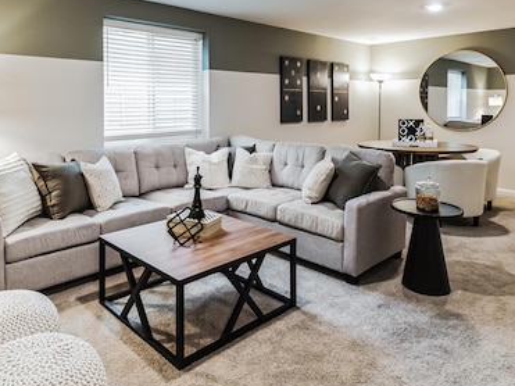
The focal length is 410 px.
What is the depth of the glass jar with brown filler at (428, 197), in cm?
276.8
